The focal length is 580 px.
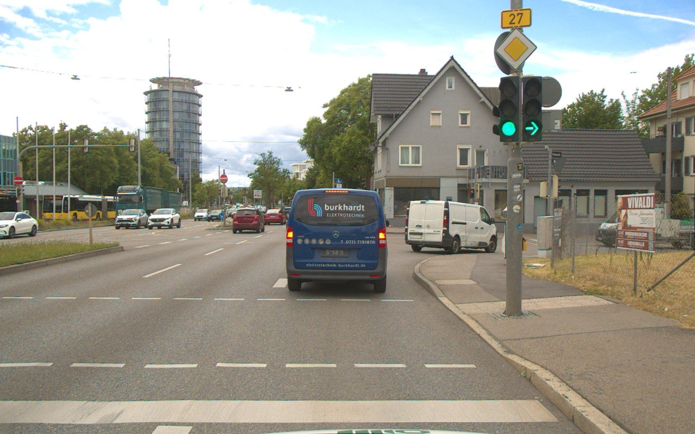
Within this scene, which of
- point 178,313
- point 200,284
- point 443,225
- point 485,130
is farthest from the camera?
point 485,130

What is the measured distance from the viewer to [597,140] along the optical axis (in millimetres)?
42660

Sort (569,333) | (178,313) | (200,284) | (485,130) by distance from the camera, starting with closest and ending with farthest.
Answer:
(569,333), (178,313), (200,284), (485,130)

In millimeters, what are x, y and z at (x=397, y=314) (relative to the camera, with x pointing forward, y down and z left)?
(8794, 1442, -669)

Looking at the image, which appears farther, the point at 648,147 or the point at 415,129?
the point at 648,147

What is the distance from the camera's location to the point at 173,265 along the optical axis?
1545cm

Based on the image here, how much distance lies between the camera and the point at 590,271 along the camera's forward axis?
459 inches

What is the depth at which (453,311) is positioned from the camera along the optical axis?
9.12 m

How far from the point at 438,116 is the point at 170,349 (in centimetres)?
3909

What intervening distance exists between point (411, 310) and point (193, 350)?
13.5 ft

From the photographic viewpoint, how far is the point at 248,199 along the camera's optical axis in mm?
73234

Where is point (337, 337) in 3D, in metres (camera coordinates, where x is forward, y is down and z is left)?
(7.18, 1.46, 0.19)

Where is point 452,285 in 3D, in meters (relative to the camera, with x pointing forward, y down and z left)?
(11.16, 1.32, -1.90)

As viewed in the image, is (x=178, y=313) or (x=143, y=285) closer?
(x=178, y=313)

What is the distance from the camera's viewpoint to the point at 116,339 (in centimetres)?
685

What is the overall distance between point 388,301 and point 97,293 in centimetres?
514

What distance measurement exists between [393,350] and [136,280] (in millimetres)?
7629

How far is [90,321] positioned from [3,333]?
1.13 metres

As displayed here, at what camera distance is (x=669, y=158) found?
131 ft

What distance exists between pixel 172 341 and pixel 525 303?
543cm

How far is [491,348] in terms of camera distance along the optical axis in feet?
21.9

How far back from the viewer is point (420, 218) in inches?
871

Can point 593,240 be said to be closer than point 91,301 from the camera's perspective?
No
